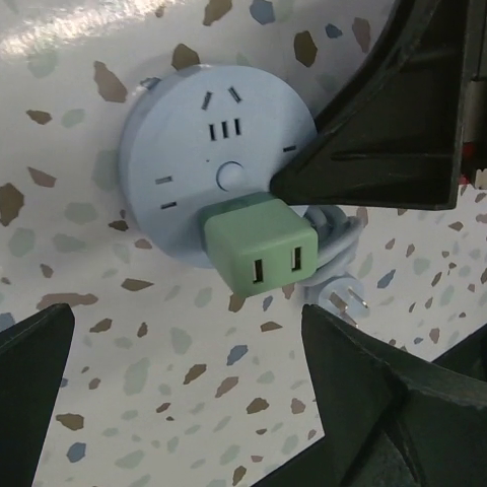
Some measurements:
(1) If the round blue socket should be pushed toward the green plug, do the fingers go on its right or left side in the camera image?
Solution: left
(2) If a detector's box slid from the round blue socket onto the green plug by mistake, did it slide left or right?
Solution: right
